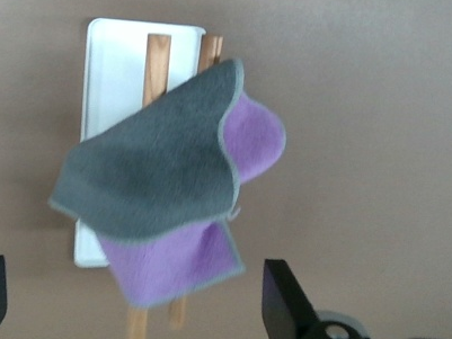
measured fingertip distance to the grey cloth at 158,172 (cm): 12.2
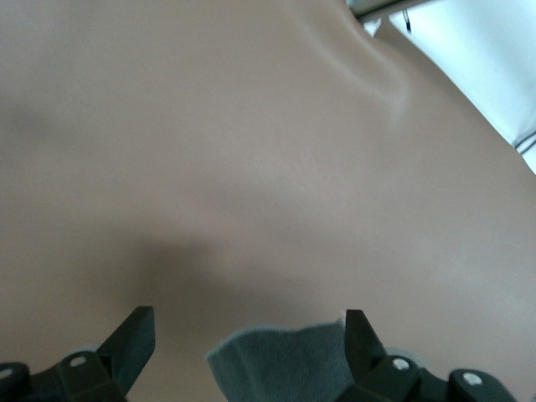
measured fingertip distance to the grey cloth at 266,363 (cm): 7.7
